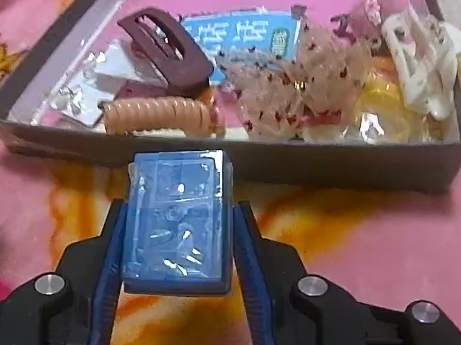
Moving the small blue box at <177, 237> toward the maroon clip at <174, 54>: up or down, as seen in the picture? Up
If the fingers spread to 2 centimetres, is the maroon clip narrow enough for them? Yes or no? No
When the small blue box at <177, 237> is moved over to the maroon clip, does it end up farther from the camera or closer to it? Farther
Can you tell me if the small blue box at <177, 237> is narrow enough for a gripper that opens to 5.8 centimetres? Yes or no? Yes
